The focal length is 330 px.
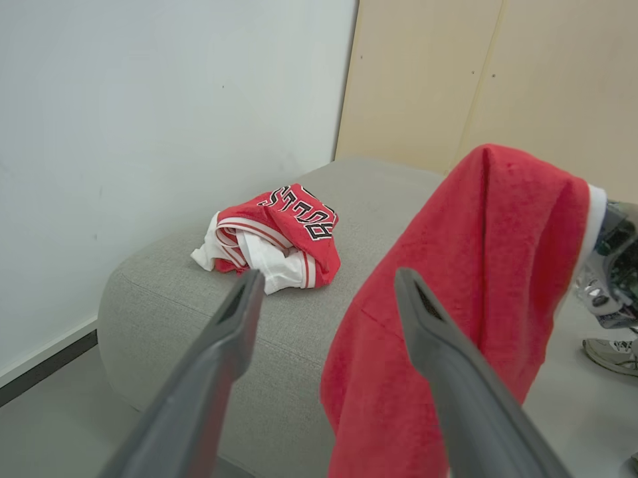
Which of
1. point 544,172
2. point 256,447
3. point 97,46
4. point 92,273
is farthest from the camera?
point 92,273

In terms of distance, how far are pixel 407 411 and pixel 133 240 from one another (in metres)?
0.75

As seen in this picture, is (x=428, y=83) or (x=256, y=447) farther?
(x=428, y=83)

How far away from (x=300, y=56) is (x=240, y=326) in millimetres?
1267

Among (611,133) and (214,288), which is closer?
(214,288)

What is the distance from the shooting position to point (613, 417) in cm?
71.4

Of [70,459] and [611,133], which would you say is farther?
[611,133]

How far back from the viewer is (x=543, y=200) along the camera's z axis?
0.17 m

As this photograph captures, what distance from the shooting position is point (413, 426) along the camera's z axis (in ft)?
0.57

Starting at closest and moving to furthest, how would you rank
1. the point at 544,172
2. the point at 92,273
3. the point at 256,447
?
the point at 544,172 → the point at 256,447 → the point at 92,273

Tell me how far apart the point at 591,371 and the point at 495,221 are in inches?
39.69

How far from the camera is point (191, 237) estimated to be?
20.58 inches

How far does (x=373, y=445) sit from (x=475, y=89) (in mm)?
1517

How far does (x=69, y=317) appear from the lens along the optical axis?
2.148 feet

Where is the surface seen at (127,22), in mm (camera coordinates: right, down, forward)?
(-353, -401, 598)

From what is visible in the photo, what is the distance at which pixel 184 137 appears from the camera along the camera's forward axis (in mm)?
800

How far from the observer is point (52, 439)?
1.723 feet

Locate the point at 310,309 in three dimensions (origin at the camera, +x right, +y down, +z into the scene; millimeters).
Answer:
(-11, 89, 409)

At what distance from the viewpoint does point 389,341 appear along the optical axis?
19.4cm

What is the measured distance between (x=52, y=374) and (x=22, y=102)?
520mm

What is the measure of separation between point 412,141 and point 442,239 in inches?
56.25

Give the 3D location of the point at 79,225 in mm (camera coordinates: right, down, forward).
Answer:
(-465, -27, 624)

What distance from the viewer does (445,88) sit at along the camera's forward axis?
1388 mm
